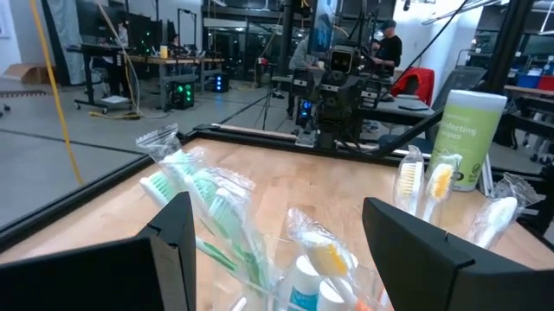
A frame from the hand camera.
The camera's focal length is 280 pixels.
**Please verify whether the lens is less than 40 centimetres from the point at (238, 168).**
No

